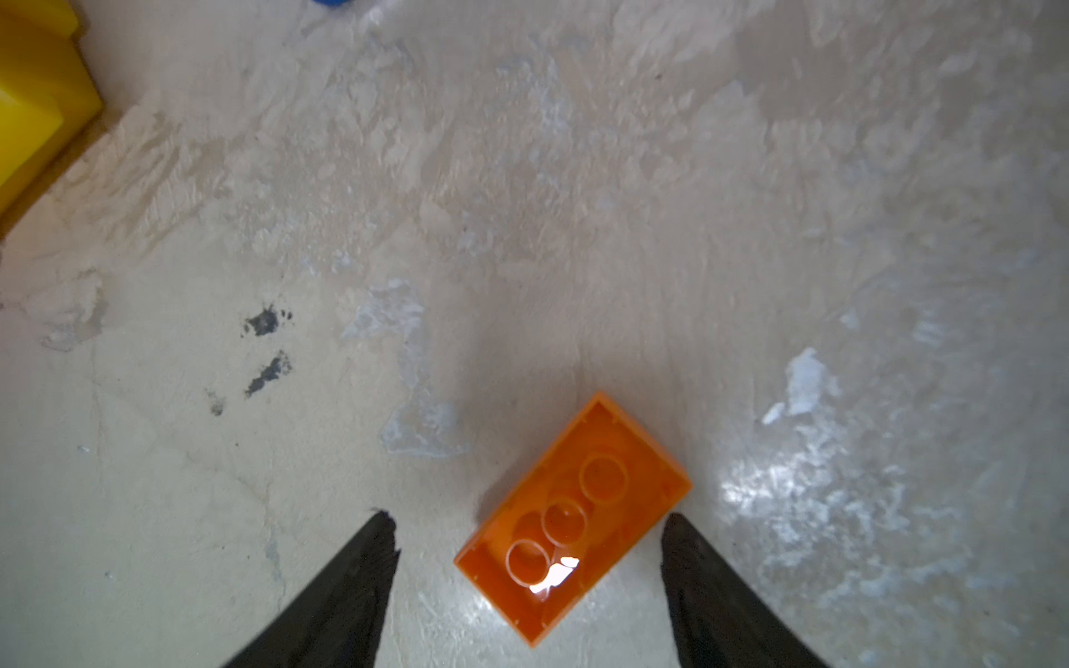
How long is it, the orange lego? Round it. Tell me briefly.
Roughly 6 cm at its longest.

